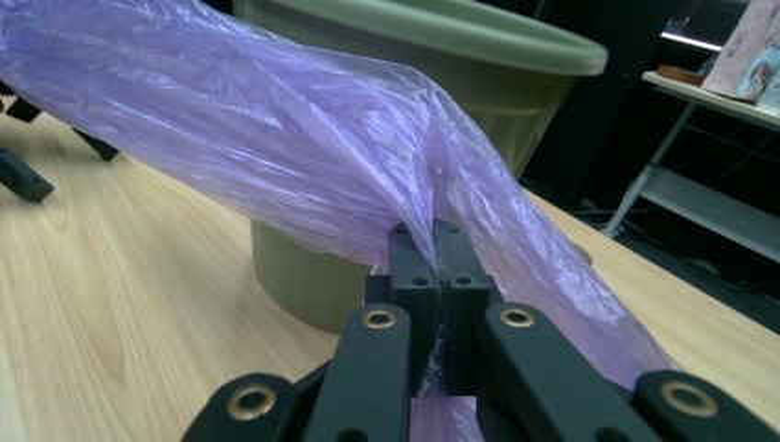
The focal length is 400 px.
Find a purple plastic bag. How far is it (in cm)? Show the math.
Pixel: (304, 157)
Endpoints: (308, 245), (388, 63)
Apparent size = √((388 - 308)² + (245 - 63)²) = 199 px
True size ≈ 6.6 cm
Depth = focal length · true size / apparent size = 400 · 6.6 / 199 = 13.3 cm
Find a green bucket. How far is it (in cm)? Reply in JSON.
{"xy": [479, 70], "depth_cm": 15.6}
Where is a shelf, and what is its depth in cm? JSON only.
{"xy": [718, 102], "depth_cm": 116.7}
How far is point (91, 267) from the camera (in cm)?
26.5
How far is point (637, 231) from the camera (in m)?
1.922
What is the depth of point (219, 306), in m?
0.263
